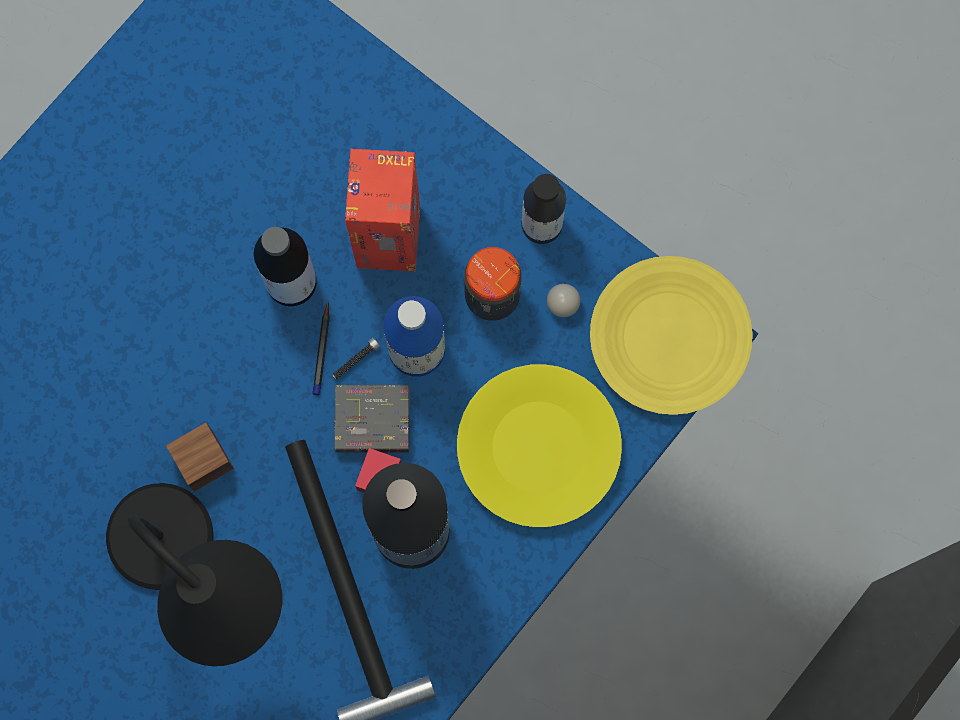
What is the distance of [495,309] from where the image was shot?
2.27 meters

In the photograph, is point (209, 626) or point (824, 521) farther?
point (824, 521)

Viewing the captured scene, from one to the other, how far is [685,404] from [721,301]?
13.3 cm

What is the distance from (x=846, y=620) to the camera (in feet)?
9.91

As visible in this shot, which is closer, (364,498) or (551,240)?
(364,498)

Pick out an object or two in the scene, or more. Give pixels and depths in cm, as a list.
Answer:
- box (383, 209): 213.9 cm

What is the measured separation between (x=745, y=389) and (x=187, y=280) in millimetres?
1126

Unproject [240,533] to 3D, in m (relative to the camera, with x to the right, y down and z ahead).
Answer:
(-0.278, 0.201, 2.277)

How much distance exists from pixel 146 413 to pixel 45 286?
198mm

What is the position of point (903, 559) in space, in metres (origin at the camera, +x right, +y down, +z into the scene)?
(0.666, 0.314, 3.089)

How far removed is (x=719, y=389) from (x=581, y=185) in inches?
38.60

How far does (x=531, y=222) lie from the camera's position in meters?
2.27

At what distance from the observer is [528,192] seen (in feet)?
7.33

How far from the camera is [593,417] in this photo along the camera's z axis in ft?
7.52

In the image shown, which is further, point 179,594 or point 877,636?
point 877,636

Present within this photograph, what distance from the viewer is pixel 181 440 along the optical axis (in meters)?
2.25

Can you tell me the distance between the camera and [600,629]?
3067mm

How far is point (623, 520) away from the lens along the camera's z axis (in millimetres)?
3102
